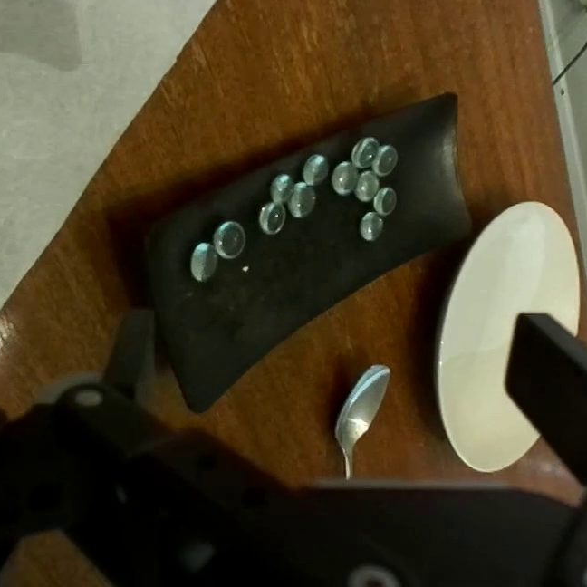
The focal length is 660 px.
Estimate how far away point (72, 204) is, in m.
0.310
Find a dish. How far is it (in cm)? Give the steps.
Position in the image: (517, 277)
Edge pixels: (460, 457), (551, 208)
Size in the image = √((551 − 460)² + (457 − 208)²) = 265 px
True size ≈ 21.3 cm
Depth = focal length × true size / size in the image = 660 × 21.3 / 265 = 53.0 cm
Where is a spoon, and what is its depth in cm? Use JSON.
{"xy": [364, 399], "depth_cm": 44.8}
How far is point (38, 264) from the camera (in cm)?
30.7
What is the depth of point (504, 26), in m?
0.520
